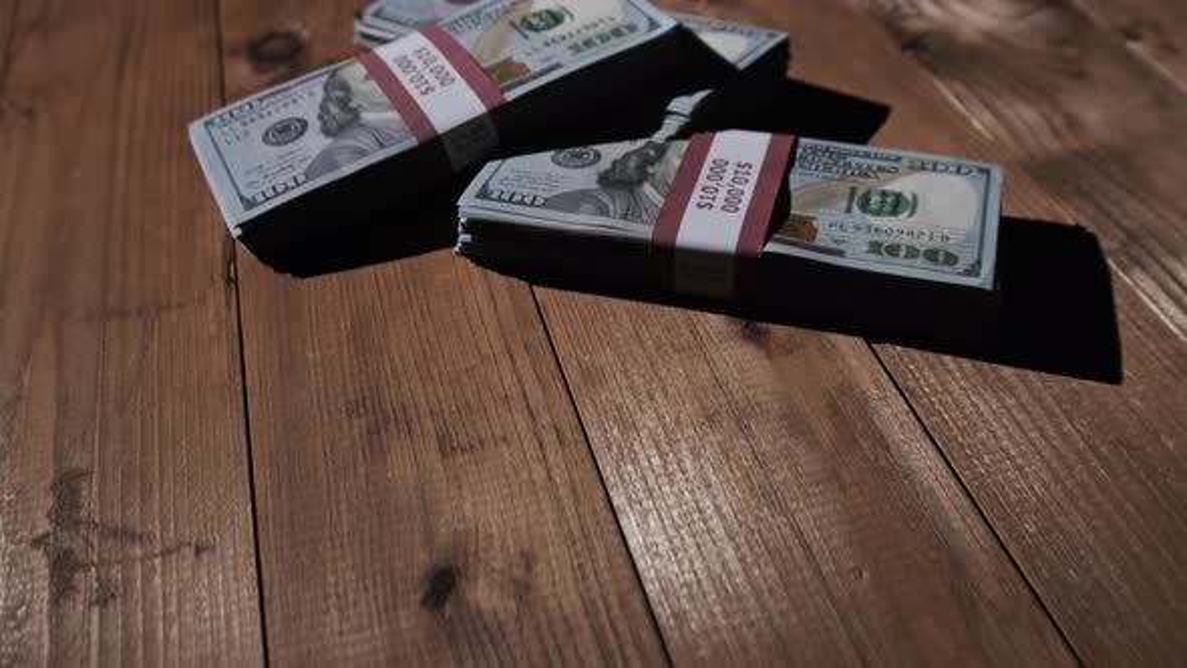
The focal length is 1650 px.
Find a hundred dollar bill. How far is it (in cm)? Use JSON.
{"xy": [815, 228], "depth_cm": 46.1}
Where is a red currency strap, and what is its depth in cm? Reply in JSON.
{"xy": [411, 101], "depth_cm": 50.8}
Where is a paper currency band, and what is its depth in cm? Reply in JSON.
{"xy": [721, 206], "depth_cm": 46.6}
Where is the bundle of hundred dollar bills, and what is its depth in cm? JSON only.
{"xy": [755, 224], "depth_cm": 46.0}
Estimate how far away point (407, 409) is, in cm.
45.3
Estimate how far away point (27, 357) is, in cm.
47.5
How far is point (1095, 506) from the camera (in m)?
0.421
